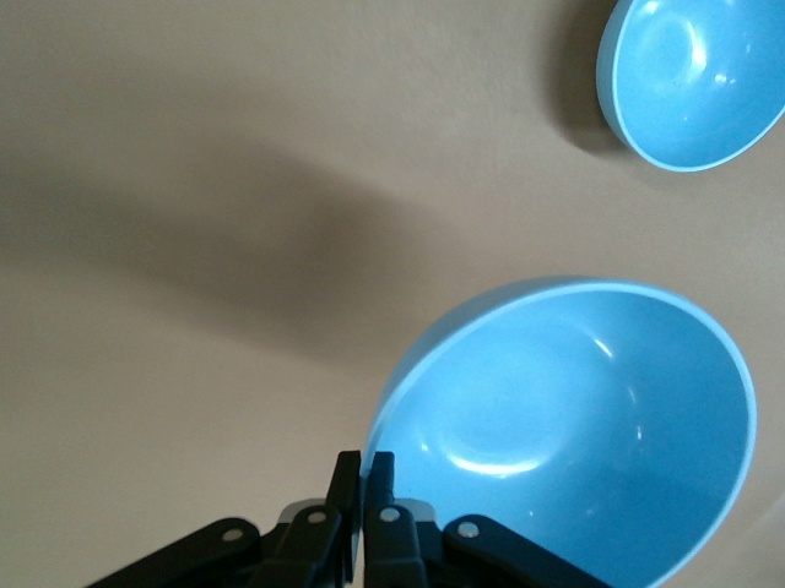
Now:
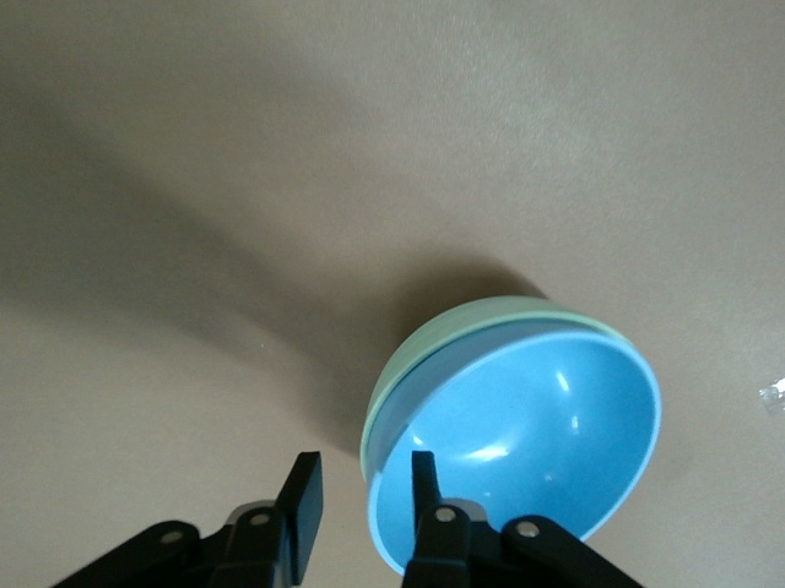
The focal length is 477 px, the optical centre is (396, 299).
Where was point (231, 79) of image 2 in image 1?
[323, 302]
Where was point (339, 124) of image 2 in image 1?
[380, 304]
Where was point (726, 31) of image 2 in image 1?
[570, 197]
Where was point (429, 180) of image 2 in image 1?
[434, 314]
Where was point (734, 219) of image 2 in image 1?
[616, 278]
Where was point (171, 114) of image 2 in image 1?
[297, 326]
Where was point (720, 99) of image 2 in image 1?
[581, 226]
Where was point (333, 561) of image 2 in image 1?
hidden
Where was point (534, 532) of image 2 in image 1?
on the gripper
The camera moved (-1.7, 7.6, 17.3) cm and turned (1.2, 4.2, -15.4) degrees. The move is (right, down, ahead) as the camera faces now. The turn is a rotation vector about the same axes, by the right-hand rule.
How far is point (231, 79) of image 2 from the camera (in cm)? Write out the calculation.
Same point in image 1: (323, 302)
Lens distortion: small
Without the rotation = (323, 302) rotated by (-1.2, -4.2, 15.4) degrees = (288, 288)
Disparity in y = 288 - 79 = 209 px
Pixels from centre = 288 - 299 = -11 px
Depth = (focal length * move down - pixels from centre * move ahead) / disparity = (477 * 7.6 - (-11) * 17.3) / 209 = (3625.2 - (-190.3)) / 209 = 3815.5 / 209 = 18.3 cm
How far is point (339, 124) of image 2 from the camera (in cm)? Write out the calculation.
Same point in image 1: (380, 304)
Lens distortion: small
Without the rotation = (380, 304) rotated by (-1.2, -4.2, 15.4) degrees = (343, 305)
Disparity in y = 305 - 124 = 181 px
Pixels from centre = 305 - 299 = 6 px
Depth = (focal length * move down - pixels from centre * move ahead) / disparity = (477 * 7.6 - 6 * 17.3) / 181 = (3625.2 - 103.8) / 181 = 3521.4 / 181 = 19.5 cm
